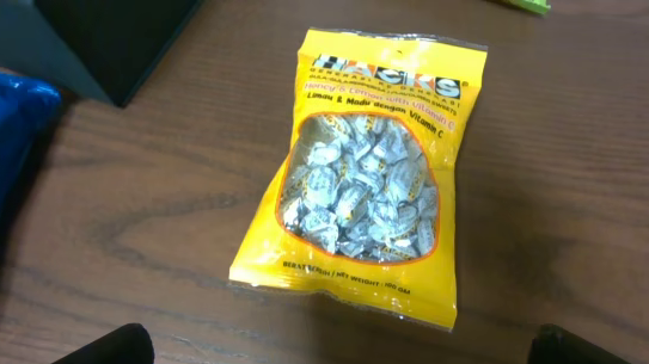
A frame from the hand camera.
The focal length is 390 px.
(1) Leave the rightmost of the two items and take the other. Which one gets taken, the blue Oreo pack or the yellow sweet packet at <349, 238>?
Solution: The blue Oreo pack
(2) Which way does the blue Oreo pack slide in the picture if it's pulled toward the yellow sweet packet at <349, 238>, left or right?
Solution: Right
